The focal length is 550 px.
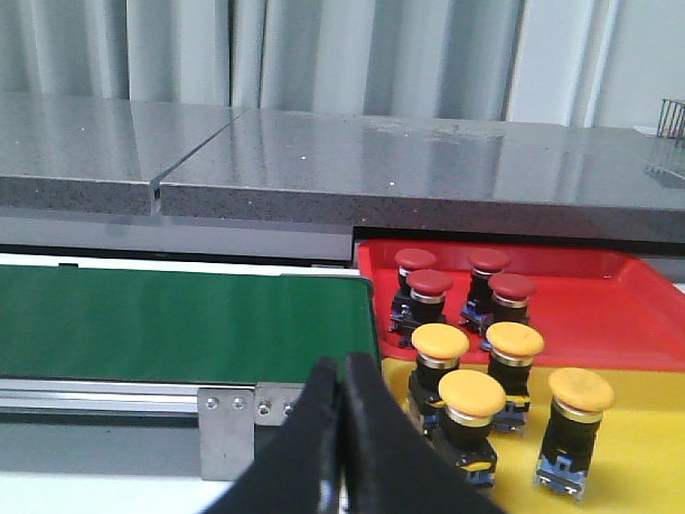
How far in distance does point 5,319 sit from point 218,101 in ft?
2.921

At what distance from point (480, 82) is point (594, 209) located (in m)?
0.675

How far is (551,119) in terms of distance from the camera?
121.2 centimetres

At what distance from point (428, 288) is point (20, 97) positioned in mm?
1051

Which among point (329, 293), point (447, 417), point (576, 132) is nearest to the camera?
point (447, 417)

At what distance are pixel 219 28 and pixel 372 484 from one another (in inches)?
47.01

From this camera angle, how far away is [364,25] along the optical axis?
3.743ft

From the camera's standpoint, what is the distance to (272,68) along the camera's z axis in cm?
116.0

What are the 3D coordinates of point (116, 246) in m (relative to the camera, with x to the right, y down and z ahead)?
(-0.266, -0.012, 0.652)

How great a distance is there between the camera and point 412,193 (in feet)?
2.045

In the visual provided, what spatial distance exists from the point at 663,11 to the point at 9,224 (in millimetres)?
1235

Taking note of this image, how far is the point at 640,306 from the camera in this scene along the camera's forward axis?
590 mm

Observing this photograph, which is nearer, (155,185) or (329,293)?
(329,293)

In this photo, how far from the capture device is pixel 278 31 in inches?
44.60

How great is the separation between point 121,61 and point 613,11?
3.360ft

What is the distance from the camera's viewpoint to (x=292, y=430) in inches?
3.29

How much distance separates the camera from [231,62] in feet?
3.843

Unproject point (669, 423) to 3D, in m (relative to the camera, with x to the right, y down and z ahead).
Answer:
(0.245, 0.125, 0.419)

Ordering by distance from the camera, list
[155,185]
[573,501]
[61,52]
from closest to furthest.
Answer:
[573,501]
[155,185]
[61,52]

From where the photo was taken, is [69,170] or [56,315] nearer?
[56,315]

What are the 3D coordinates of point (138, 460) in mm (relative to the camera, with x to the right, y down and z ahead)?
(-132, 131, 359)

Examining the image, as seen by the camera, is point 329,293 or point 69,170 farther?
point 69,170

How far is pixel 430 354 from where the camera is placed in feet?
1.188
